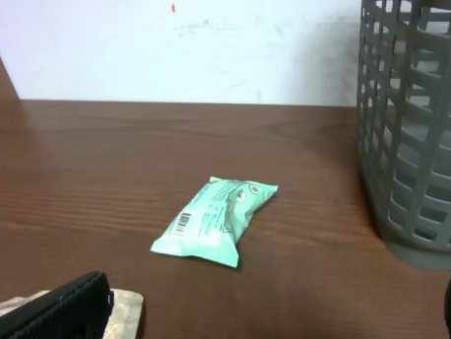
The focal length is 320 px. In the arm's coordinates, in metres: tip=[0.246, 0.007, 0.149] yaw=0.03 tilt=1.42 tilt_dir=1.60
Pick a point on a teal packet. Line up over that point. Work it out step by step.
Teal packet: at (204, 232)
Going straight down, the gripper lands: below the picture
Gap right in the picture ≈ -0.052 m
Gap up in the picture ≈ 0.154 m
Picture right, in the arm's axes = (cos(yaw), sin(yaw)) = (cos(0.03), sin(0.03)) = (1.000, 0.030)
Picture up, in the arm's axes = (-sin(yaw), cos(yaw)) = (-0.030, 1.000)
Move = gap right × picture right + gap up × picture up = -0.052 × (1.000, 0.030) + 0.154 × (-0.030, 1.000) = (-0.057, 0.152) m
Goal = tip + move = (0.246, 0.007) + (-0.057, 0.152) = (0.189, 0.159) m
Length of the move = √((-0.057)² + 0.152²) = 0.162 m
Lined up to begin with (within 0.02 m)? 0.162 ≥ 0.02, so no
